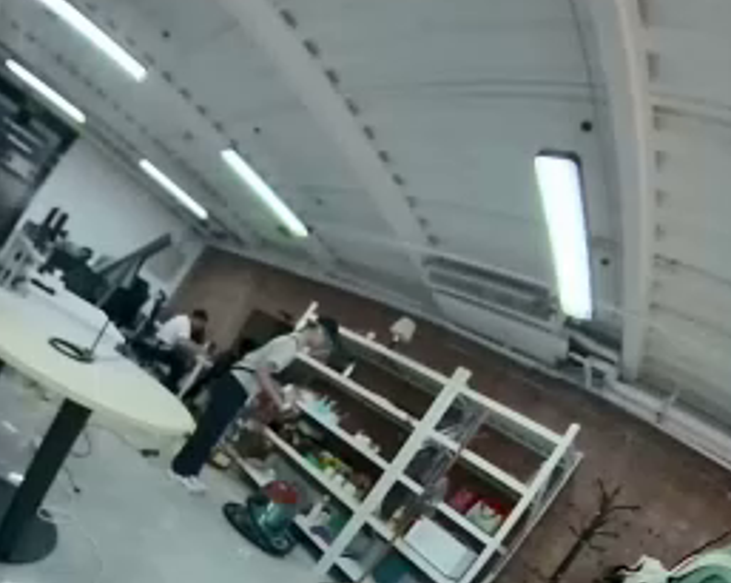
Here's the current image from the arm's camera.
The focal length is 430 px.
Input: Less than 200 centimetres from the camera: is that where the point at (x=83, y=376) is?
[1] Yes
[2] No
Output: [1] Yes
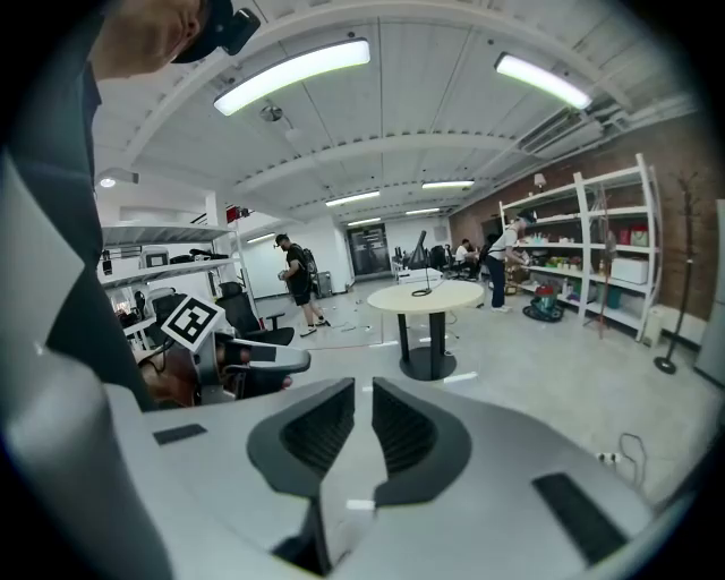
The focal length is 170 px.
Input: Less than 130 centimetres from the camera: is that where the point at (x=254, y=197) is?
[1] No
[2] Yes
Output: [1] No
